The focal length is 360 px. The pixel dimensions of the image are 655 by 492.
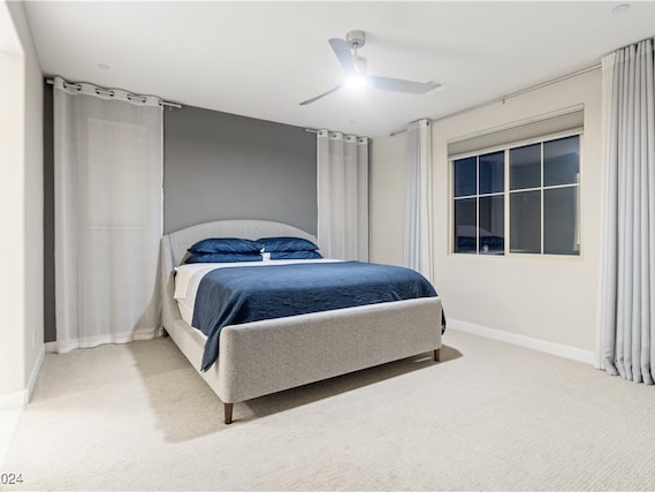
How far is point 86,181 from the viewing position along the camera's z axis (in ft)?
11.2

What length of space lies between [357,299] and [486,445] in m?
1.18

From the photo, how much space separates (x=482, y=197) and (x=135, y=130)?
3.72 m

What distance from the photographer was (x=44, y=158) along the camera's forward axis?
10.7 feet

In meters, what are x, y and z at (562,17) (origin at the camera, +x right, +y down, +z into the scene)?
(1.51, -1.46, 2.34)

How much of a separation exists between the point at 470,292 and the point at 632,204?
172 centimetres

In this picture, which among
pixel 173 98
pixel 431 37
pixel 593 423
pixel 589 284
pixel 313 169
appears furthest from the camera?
pixel 313 169

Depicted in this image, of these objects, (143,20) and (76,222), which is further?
(76,222)

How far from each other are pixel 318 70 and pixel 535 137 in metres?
2.12

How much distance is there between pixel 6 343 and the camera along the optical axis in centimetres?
220

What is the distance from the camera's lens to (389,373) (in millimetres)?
2809

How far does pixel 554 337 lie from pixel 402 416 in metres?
1.98

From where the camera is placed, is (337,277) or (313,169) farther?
(313,169)

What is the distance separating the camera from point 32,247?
8.47ft

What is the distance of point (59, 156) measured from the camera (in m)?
3.25

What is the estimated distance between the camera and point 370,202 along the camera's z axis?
17.8 feet

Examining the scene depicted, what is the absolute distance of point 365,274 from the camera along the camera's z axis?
2.85 m

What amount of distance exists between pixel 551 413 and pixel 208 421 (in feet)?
6.64

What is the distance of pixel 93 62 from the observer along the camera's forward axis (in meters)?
2.95

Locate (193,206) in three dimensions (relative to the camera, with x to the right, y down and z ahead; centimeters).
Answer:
(-148, -43, 402)

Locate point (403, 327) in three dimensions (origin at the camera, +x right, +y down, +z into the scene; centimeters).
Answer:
(59, 63, 282)

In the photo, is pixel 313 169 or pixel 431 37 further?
pixel 313 169

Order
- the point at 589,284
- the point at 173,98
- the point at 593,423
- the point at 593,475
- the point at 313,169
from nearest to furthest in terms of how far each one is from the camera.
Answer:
the point at 593,475
the point at 593,423
the point at 589,284
the point at 173,98
the point at 313,169
